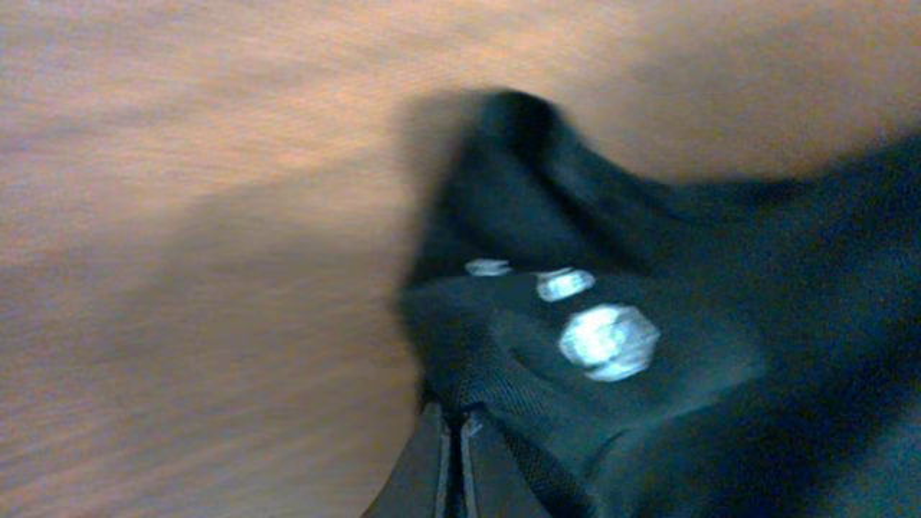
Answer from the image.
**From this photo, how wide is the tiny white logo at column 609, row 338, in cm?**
3.3

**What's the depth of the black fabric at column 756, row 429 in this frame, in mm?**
182

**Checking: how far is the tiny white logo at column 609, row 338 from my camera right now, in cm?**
16.5

